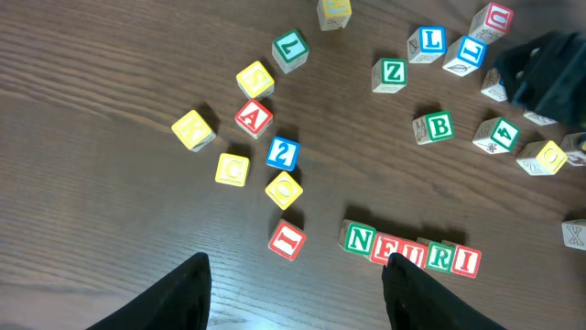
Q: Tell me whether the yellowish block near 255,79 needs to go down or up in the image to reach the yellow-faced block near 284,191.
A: down
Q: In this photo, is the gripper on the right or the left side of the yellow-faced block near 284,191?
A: right
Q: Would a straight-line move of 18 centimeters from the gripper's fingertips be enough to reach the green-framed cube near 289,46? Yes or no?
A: no
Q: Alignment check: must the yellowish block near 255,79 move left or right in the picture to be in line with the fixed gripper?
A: right
